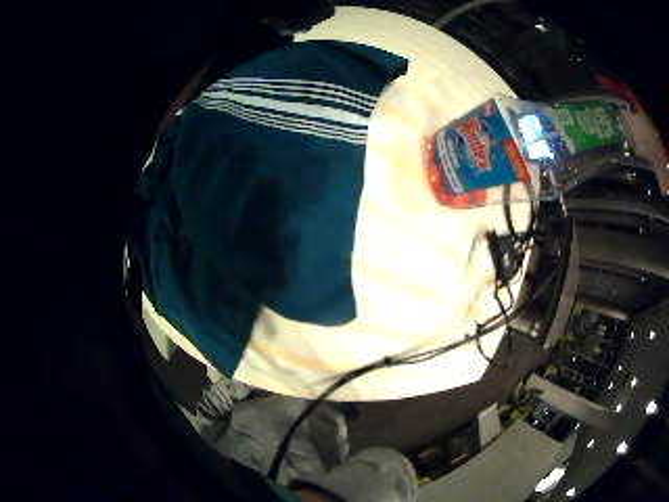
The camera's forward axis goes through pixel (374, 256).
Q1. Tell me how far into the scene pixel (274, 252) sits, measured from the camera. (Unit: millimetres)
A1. ~134 mm

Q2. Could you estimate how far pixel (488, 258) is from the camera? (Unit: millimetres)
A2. ~246 mm

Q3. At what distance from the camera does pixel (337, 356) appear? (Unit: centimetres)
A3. ~18.3 cm

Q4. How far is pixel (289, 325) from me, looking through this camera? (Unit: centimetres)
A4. ~16.2 cm

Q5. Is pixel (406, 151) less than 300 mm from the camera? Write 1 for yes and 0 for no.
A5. 1

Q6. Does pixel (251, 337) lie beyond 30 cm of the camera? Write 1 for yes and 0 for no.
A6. 0

